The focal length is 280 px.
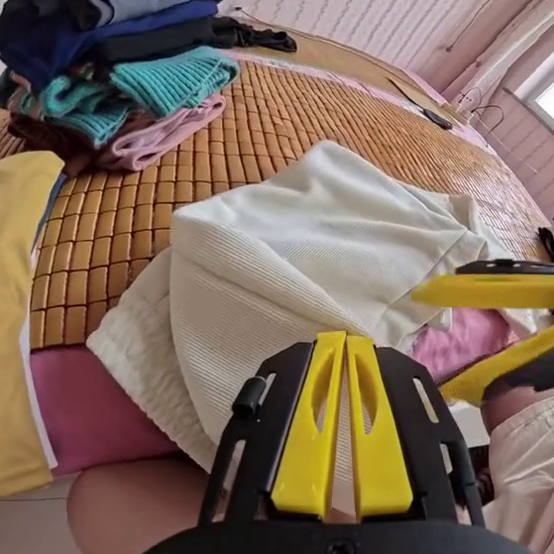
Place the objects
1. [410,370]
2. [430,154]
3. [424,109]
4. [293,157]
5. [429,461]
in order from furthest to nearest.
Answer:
[424,109] → [430,154] → [293,157] → [410,370] → [429,461]

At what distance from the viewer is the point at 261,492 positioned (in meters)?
0.056

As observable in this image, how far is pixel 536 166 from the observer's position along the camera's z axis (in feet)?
3.910

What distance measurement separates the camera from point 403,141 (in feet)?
2.083

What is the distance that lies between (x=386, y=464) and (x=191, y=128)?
455 millimetres

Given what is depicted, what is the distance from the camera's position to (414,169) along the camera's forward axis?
556 millimetres

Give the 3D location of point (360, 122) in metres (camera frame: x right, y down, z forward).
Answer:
(0.175, -0.379, 0.610)

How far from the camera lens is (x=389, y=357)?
0.096 meters

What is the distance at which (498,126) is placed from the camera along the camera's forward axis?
1.407 meters

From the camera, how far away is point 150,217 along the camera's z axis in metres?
0.290

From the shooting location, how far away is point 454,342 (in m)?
0.317

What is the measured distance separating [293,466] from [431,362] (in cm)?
31.2

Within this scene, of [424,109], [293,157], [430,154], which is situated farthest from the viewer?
[424,109]

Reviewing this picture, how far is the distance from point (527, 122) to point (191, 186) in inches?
83.23

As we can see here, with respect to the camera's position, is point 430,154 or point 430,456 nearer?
point 430,456

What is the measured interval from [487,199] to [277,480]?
0.863 metres

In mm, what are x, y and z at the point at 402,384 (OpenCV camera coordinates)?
(41, 35, 82)

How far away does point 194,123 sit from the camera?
15.54 inches

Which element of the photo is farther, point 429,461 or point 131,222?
point 131,222

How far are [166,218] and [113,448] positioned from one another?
0.221m

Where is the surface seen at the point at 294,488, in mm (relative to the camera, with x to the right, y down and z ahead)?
(2, 51, 56)

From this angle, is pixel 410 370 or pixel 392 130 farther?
pixel 392 130

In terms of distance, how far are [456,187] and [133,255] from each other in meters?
0.686
